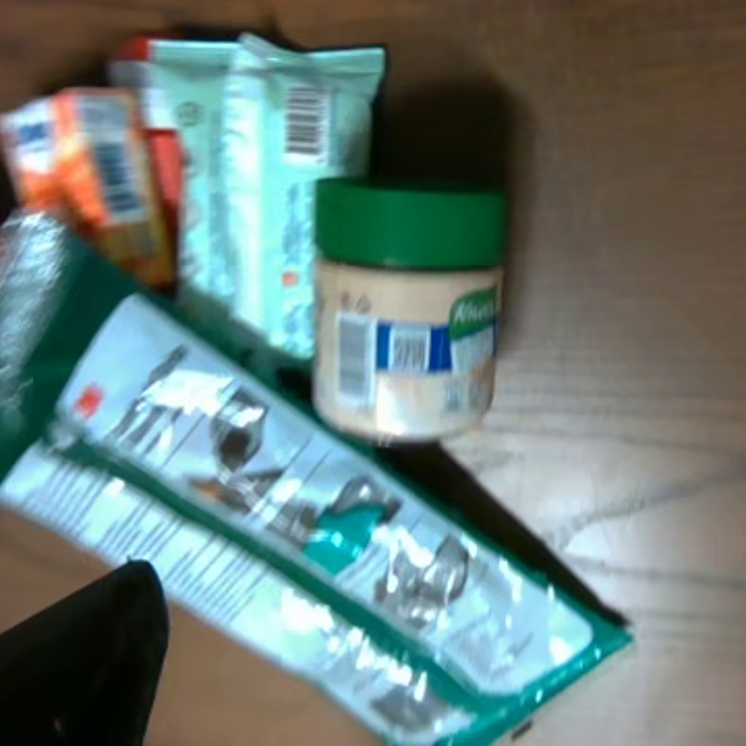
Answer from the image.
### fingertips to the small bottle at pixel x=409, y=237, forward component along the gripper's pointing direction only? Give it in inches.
5.3 inches

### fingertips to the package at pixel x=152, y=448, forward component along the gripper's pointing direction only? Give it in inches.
6.2 inches

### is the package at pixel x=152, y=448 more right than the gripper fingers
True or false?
False

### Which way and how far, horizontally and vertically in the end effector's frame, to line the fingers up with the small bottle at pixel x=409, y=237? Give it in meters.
Left 0.021 meters, then up 0.022 meters

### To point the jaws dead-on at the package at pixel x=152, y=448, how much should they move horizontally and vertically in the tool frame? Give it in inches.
Left 5.1 inches, then down 2.7 inches

